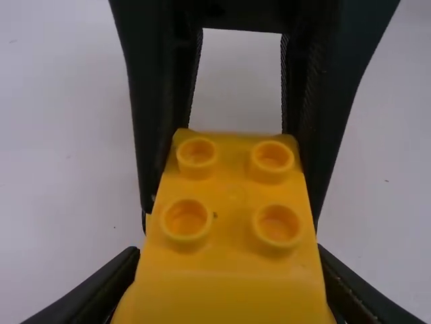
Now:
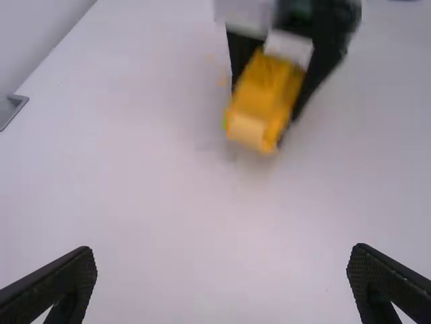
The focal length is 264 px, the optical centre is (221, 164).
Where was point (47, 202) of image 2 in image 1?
out of view
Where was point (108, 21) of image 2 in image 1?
out of view
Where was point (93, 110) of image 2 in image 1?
out of view
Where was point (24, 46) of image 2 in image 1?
out of view
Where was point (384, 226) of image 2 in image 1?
out of view
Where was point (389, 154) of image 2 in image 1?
[407, 160]
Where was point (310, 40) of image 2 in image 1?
moved
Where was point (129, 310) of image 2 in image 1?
out of view
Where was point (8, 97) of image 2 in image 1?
out of view
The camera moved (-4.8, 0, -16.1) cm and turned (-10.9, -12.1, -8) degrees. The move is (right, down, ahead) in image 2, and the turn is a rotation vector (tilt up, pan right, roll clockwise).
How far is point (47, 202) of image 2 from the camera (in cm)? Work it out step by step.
In image 1: out of view, so can't triangulate
Depth ≈ 27.9 cm
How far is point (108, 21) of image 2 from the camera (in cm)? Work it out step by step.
In image 1: out of view, so can't triangulate
Depth ≈ 44.3 cm
